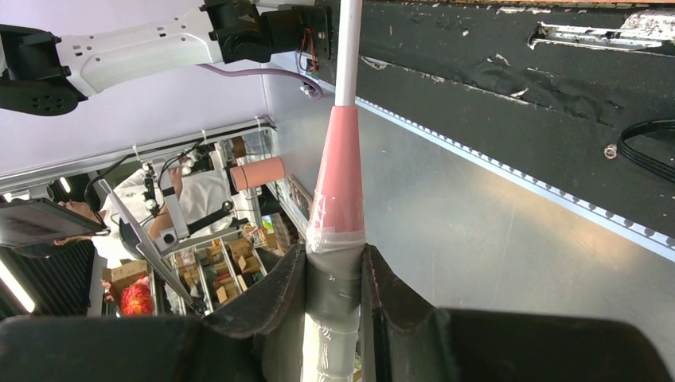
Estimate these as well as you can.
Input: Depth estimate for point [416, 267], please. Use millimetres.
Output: 476 millimetres.
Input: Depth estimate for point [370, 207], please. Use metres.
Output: 0.550 metres.
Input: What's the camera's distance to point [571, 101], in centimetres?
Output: 22.4 centimetres.
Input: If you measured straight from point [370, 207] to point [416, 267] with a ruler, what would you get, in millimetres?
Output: 122 millimetres.
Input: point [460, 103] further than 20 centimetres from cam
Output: Yes.
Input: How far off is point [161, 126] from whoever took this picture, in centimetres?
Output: 81.6 centimetres.
